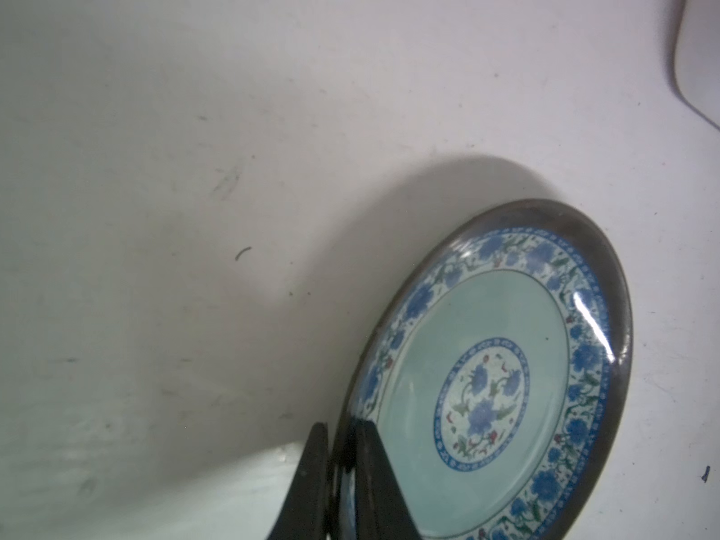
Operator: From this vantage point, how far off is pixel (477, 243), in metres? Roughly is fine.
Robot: ~0.11 meters
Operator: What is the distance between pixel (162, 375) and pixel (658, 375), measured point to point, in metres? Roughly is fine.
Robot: ~0.27 meters
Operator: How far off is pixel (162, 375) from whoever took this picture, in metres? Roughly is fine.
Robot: ~0.08 meters
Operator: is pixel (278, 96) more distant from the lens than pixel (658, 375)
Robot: No
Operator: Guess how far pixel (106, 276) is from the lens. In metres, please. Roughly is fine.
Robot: ~0.07 meters
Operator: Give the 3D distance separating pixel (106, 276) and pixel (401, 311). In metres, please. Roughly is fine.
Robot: ~0.08 meters
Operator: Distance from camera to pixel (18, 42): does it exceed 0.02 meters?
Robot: Yes
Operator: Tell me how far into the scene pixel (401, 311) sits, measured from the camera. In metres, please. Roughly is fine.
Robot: ~0.10 meters
